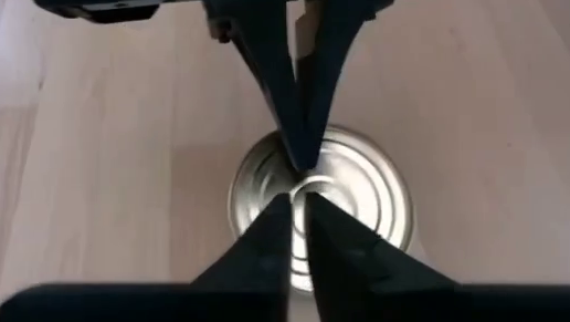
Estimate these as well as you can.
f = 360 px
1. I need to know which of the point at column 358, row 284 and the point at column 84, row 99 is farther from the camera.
point at column 84, row 99
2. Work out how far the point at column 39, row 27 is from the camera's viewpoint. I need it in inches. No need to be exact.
10
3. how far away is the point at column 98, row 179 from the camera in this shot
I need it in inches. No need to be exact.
8
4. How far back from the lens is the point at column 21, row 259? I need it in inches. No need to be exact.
7
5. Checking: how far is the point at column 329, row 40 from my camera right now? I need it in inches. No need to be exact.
6
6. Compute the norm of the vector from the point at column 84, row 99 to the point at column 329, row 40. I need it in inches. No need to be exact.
7
